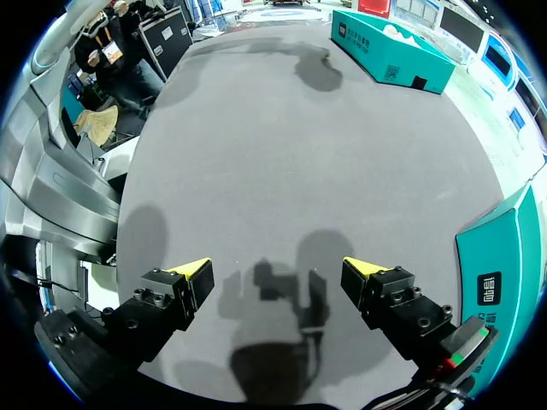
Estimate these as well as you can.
Question: please estimate depth for point (218, 178)
Answer: 270 mm

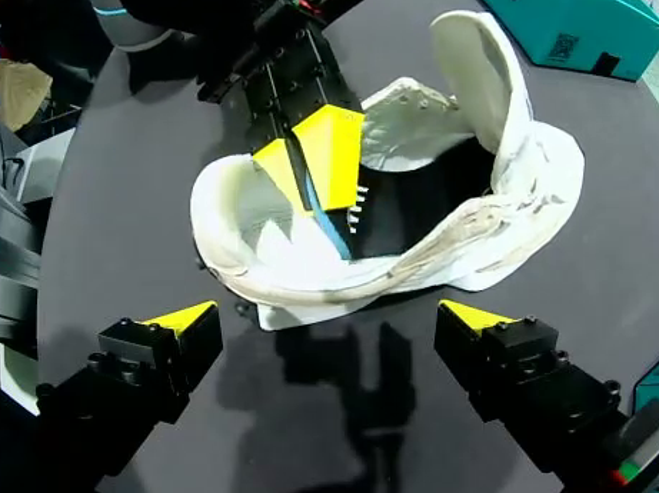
Question: please estimate depth for point (330, 193)
Answer: 114 mm

